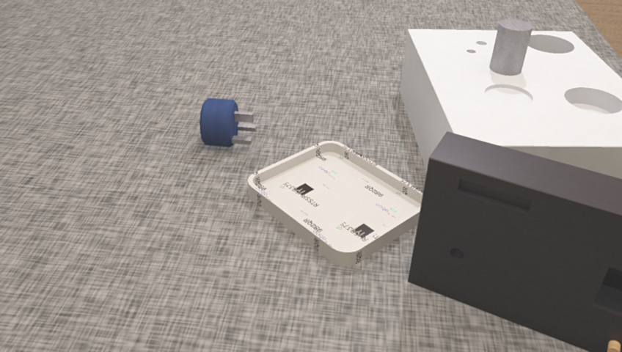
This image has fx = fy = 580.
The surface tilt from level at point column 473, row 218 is 90 deg.
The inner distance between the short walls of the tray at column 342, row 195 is 4in.
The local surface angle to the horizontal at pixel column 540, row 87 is 0 deg.
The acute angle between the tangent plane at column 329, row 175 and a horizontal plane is 0 deg.
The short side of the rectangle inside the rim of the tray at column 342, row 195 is 4in.
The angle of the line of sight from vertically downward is 55 deg.
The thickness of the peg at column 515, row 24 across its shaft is 1in.
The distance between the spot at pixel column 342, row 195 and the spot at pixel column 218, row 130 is 5in.
